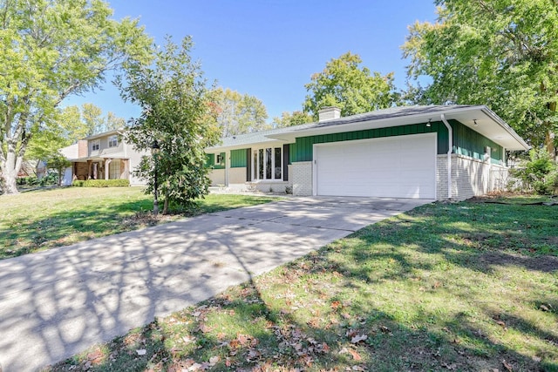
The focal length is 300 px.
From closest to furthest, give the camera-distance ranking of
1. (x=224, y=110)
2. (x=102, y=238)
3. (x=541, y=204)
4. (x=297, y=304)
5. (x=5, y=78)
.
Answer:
(x=297, y=304) → (x=102, y=238) → (x=541, y=204) → (x=5, y=78) → (x=224, y=110)

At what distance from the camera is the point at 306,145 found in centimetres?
1318

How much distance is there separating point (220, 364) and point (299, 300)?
41.1 inches

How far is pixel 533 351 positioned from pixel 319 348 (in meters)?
1.40

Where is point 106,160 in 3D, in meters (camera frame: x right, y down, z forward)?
(-15.59, -2.29, 26.84)

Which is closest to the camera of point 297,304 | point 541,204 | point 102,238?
point 297,304

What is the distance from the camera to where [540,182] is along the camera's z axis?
41.6 ft

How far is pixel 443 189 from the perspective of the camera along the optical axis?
9.77m

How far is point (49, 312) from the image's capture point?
278cm

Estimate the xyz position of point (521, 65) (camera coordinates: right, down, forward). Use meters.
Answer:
(12.56, -6.22, 15.34)

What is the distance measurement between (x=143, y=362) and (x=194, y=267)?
192 cm

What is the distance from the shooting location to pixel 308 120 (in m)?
32.1

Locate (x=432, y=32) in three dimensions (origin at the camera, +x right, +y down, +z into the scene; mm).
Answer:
(8213, -8190, 15820)

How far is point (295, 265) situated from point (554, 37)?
1770 cm

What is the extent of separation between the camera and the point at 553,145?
1719cm

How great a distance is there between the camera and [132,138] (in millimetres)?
7512

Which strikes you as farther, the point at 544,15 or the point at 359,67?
the point at 359,67

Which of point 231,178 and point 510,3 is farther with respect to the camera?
point 231,178

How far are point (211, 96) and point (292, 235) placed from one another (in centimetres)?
444

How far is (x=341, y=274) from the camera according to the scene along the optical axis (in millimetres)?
3395

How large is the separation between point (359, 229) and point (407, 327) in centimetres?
331

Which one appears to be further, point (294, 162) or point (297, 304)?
point (294, 162)

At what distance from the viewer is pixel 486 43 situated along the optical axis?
47.1 feet
